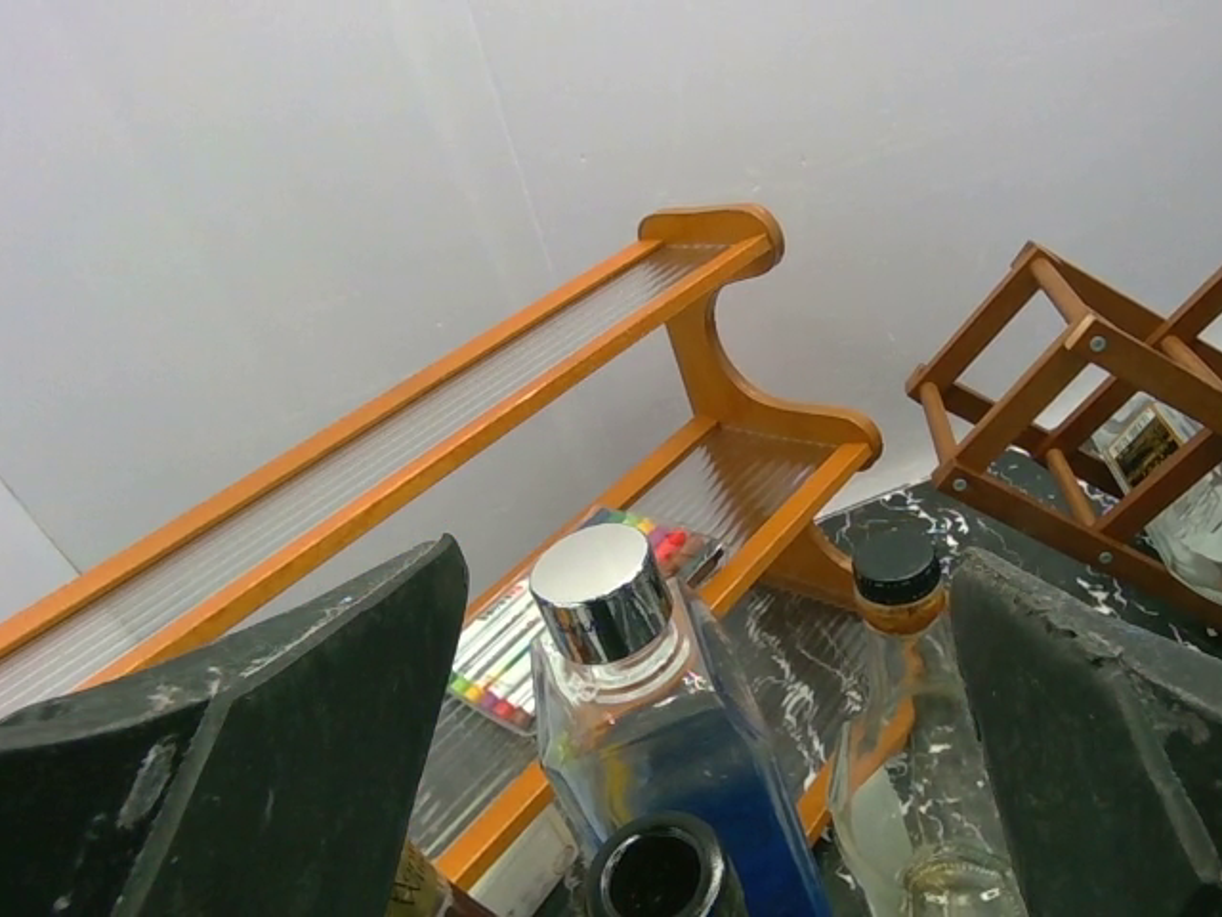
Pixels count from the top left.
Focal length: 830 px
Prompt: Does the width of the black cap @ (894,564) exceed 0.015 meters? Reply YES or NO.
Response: YES

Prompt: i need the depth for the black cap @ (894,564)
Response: Roughly 27.0 centimeters.

